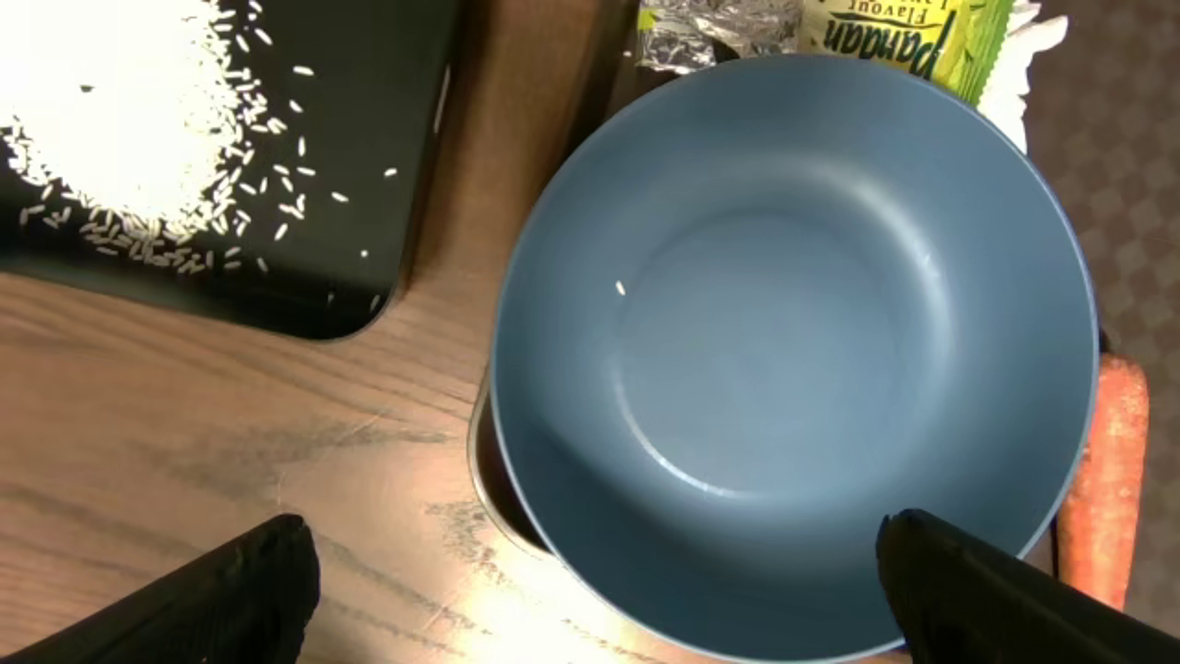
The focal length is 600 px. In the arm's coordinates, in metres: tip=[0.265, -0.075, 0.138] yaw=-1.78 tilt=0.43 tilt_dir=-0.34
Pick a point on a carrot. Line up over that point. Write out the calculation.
Carrot: at (1099, 509)
Going straight down, the gripper lands at: (571, 410)
Offset right in the image ≈ 0.206 m
Offset up in the image ≈ -0.037 m
Image right, in the arm's axes = (cos(yaw), sin(yaw)) = (cos(-1.78), sin(-1.78)) = (-0.208, -0.978)
Image up, in the arm's axes = (-sin(yaw), cos(yaw)) = (0.978, -0.208)
Move = offset right · image right + offset up · image up = 0.206 · (-0.208, -0.978) + (-0.037) · (0.978, -0.208) = (-0.079, -0.194) m
New position = tip + move = (0.265, -0.075) + (-0.079, -0.194) = (0.186, -0.269) m
Length of the move = √((-0.079)² + (-0.194)²) = 0.209 m
Already lined up (within 0.02 m)? 0.209 ≥ 0.02, so no
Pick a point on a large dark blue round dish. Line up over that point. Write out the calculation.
Large dark blue round dish: at (797, 349)
Going straight down, the gripper lands at: (571, 410)
Offset right in the image ≈ 0.092 m
Offset up in the image ≈ 0.024 m
Image right, in the arm's axes = (cos(yaw), sin(yaw)) = (cos(-1.78), sin(-1.78)) = (-0.208, -0.978)
Image up, in the arm's axes = (-sin(yaw), cos(yaw)) = (0.978, -0.208)
Move = offset right · image right + offset up · image up = 0.092 · (-0.208, -0.978) + 0.024 · (0.978, -0.208) = (0.004, -0.095) m
New position = tip + move = (0.265, -0.075) + (0.004, -0.095) = (0.269, -0.170) m
Length of the move = √(0.004² + (-0.095)²) = 0.095 m
Already lined up (within 0.02 m)? 0.095 ≥ 0.02, so no
